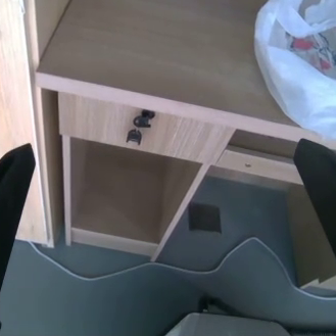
nearest to cam (pixel <112, 242>|the bag at <335, 54>): The bag at <335, 54>.
depth to pixel <216, 233>: 47.2 inches.
pixel <187, 103> z distance from camera: 20.3 inches.
d(the bag at <335, 54>, pixel <112, 242>): 29.4 inches.
